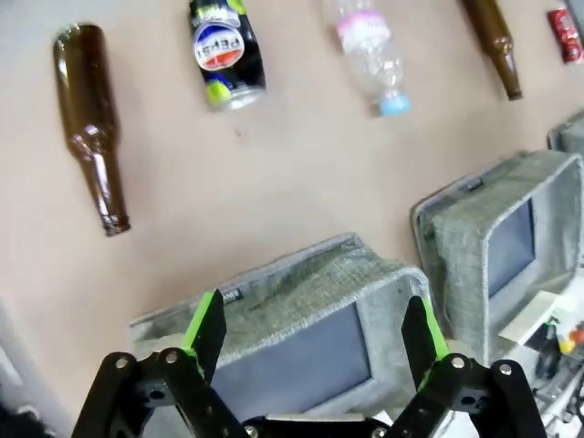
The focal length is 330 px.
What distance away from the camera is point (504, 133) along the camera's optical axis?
1.392ft

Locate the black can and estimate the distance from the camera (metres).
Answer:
[225, 49], 0.261 metres

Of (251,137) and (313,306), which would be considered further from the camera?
(251,137)

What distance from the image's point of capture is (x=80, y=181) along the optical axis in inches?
10.98

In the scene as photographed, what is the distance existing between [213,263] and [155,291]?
0.068 meters

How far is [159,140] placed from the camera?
297 mm

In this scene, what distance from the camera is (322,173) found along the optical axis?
0.348m

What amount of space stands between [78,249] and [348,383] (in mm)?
351

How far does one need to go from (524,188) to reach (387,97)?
0.189 m

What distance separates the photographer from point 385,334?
0.359 m

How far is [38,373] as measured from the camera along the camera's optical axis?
0.916 feet

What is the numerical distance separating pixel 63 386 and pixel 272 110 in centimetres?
39.7

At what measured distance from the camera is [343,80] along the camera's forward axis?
0.342 meters

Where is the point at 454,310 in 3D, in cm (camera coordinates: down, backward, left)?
(10.3, -35.1, -19.3)

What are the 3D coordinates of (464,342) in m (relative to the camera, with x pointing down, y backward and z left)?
(0.147, -0.353, -0.212)

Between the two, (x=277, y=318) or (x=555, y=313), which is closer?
(x=277, y=318)

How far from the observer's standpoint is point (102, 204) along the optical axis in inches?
10.09

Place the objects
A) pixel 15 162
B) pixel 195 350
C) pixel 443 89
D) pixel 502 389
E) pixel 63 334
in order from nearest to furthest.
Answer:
pixel 502 389, pixel 195 350, pixel 15 162, pixel 63 334, pixel 443 89
